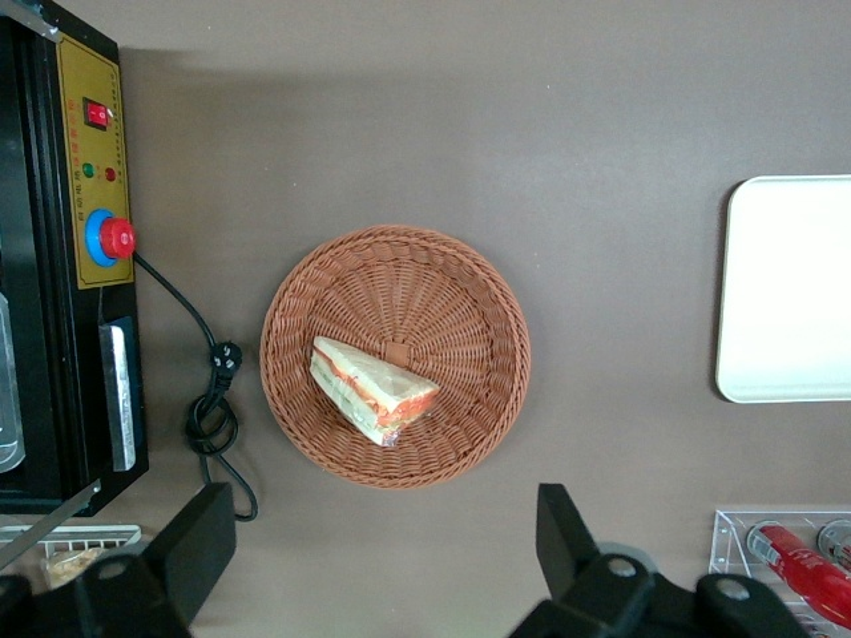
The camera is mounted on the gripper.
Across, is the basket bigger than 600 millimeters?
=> Nope.
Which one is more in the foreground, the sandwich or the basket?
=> The sandwich.
